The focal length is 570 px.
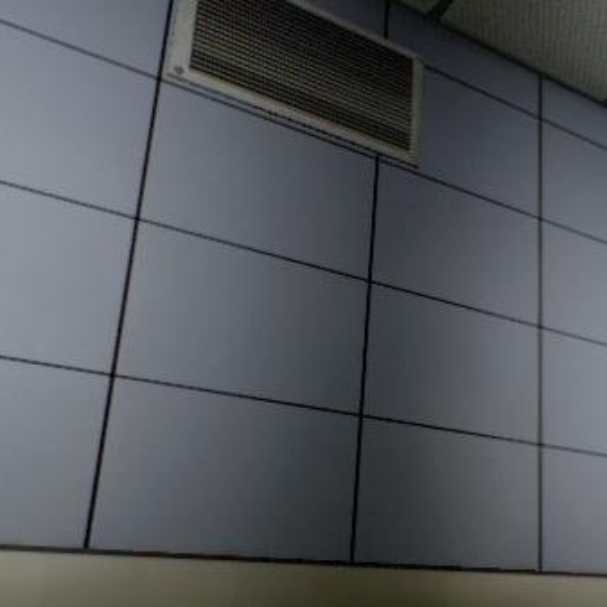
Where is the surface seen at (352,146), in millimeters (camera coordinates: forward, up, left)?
(2226, 560, -182)

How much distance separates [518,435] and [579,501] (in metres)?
0.40

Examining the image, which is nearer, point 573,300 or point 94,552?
point 94,552

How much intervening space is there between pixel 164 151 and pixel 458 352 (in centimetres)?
125

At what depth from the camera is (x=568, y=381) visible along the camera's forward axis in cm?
237

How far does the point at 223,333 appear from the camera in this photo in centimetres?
180

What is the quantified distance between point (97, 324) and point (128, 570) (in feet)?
2.26

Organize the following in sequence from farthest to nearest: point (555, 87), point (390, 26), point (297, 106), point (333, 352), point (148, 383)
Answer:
point (555, 87) > point (390, 26) > point (297, 106) > point (333, 352) > point (148, 383)

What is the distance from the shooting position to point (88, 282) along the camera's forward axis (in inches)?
66.1

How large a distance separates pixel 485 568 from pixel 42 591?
142cm

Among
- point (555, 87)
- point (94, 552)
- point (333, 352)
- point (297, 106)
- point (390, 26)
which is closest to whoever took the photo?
point (94, 552)

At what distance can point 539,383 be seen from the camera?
230cm

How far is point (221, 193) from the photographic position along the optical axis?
1.94 m

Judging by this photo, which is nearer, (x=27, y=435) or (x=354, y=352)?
(x=27, y=435)

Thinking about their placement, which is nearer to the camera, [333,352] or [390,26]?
[333,352]

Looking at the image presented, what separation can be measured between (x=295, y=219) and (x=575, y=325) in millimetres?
1328

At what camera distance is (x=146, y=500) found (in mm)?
1561

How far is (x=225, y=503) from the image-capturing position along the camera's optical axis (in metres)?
1.65

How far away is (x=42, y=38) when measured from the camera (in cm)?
184

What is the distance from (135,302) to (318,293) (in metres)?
0.61

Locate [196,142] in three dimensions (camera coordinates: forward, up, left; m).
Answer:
(1.96, 0.50, 0.35)

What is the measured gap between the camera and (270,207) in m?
2.00

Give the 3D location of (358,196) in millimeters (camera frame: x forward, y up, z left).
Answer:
(2172, 372, -199)
